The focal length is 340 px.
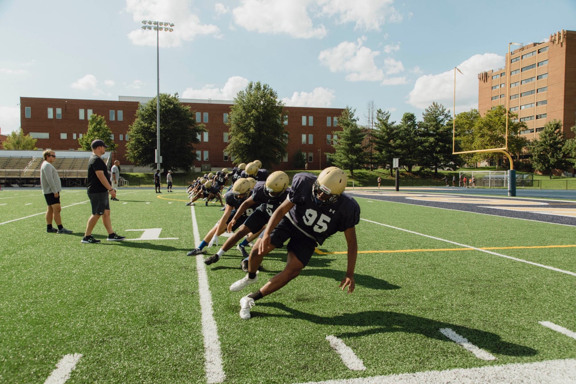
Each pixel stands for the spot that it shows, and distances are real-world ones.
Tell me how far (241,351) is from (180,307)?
1.18 m

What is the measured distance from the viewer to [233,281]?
4.51 metres

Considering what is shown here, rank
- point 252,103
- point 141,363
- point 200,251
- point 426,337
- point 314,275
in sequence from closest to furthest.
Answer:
1. point 141,363
2. point 426,337
3. point 314,275
4. point 200,251
5. point 252,103

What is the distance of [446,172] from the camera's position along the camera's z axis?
57.6 metres

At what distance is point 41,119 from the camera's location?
55.6 meters

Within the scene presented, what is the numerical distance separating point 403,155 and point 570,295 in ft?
169

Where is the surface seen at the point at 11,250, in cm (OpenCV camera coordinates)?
(-493, 103, 602)

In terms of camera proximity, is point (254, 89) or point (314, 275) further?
point (254, 89)

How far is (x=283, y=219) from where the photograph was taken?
3.75 m

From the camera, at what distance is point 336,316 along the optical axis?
3.40 metres

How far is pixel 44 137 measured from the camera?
56125 millimetres

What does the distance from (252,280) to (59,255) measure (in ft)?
13.2

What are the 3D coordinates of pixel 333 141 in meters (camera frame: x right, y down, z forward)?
(8.49, -9.27, 62.56)

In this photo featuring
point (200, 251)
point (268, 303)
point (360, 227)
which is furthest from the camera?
point (360, 227)

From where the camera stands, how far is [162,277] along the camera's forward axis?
463 centimetres

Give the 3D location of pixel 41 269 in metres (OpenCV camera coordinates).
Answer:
(-3.56, 1.12, 4.88)

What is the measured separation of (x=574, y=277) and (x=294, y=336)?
441 centimetres

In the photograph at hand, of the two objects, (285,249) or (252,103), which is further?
(252,103)

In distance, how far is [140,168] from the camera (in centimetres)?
5706

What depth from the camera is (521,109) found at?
7131 centimetres

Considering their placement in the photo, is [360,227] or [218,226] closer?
[218,226]

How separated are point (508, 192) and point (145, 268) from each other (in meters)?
24.2

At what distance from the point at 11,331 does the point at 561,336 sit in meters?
4.86
